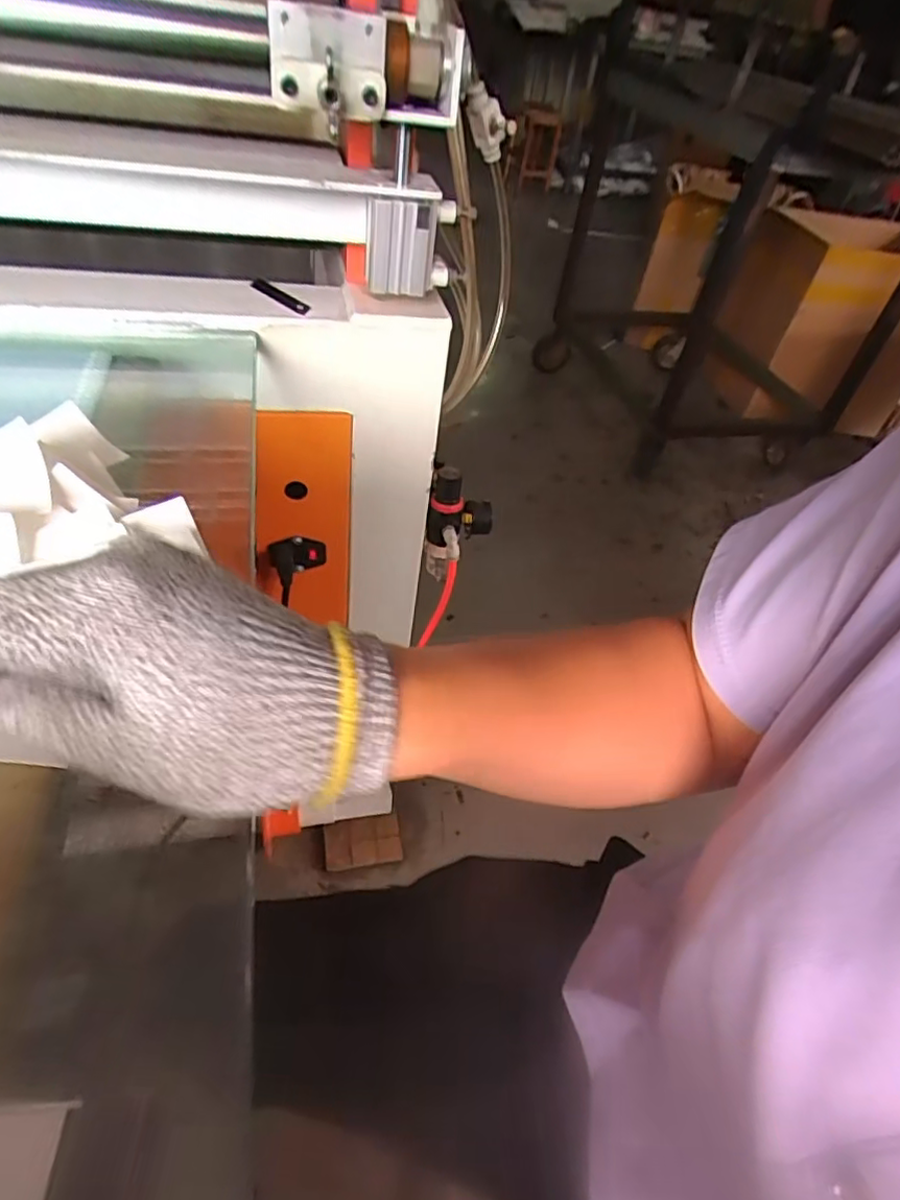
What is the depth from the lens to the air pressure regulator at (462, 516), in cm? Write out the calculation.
Opposite edges: (456, 468), (441, 581)
Physical span across the view ≈ 13.1 cm
Span in the image = √((456 − 441)² + (581 − 468)²) = 114 px
Focal length ≈ 640 px
Depth = focal length × physical span / span in the image = 640 × 13.1 / 114 = 73.5 cm
